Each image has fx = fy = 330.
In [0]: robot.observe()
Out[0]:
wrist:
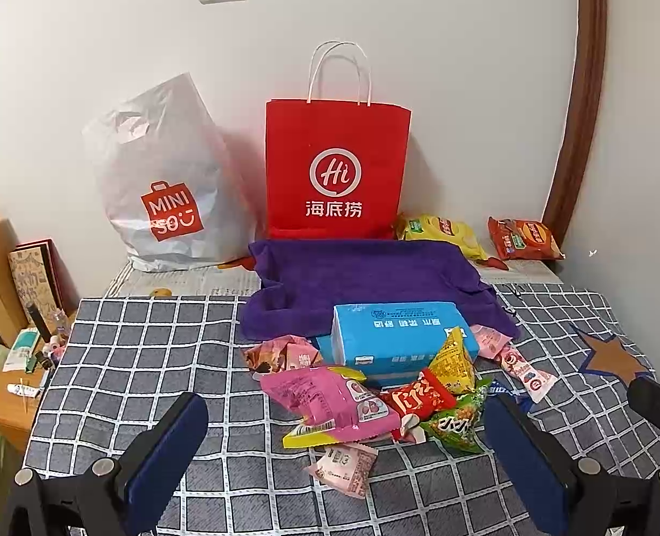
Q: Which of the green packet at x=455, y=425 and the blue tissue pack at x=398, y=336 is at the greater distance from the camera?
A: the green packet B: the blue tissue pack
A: B
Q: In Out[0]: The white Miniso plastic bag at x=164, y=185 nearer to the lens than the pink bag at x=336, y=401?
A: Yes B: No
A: B
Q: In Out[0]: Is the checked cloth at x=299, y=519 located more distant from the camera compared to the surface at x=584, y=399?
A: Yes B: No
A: B
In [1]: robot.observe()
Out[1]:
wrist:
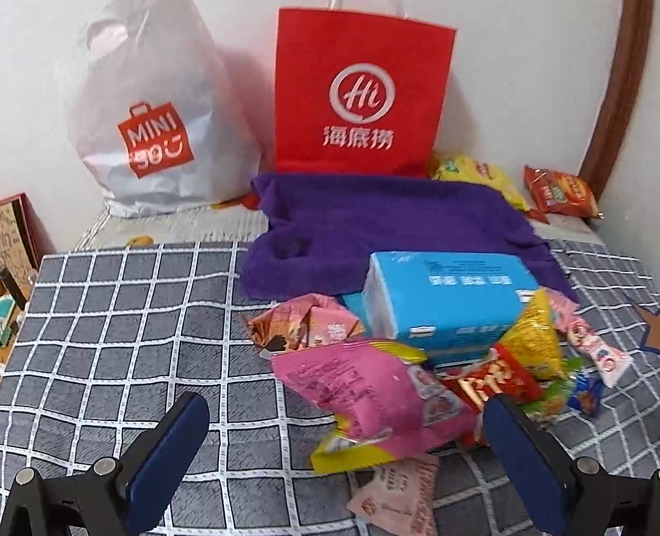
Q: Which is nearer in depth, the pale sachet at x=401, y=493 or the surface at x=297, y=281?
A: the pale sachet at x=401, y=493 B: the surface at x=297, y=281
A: A
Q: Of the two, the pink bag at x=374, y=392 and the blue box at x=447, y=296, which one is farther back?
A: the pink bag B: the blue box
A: B
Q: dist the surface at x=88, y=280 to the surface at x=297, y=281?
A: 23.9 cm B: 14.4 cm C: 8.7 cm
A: A
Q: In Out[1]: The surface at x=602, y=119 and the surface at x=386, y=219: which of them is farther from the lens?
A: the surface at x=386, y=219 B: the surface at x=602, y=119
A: B
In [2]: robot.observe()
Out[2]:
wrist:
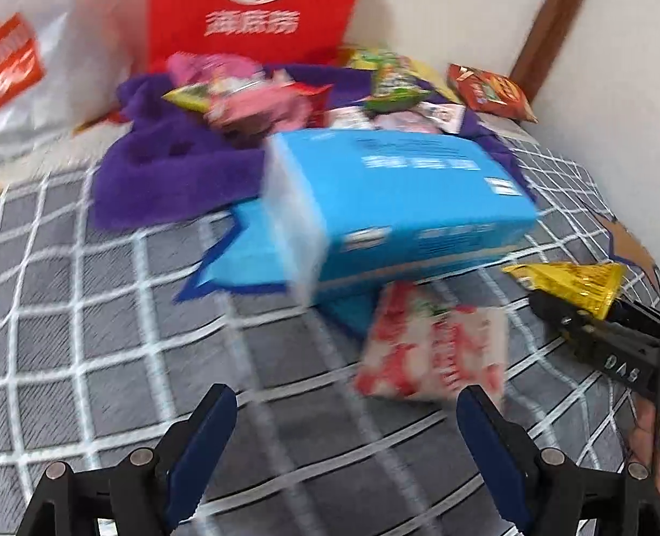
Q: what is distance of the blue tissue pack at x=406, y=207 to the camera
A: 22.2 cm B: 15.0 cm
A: B
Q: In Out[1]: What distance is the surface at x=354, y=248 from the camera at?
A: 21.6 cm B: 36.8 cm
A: B
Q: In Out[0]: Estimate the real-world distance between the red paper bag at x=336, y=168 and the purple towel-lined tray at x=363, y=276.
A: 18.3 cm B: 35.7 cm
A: A
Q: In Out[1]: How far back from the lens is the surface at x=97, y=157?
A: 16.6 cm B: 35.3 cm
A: B
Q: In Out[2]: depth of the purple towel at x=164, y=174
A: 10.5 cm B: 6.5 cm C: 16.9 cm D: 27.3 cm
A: C
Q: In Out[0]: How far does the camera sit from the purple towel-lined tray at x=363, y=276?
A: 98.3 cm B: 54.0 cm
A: B
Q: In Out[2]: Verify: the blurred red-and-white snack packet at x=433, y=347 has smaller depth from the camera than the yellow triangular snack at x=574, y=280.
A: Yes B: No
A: A
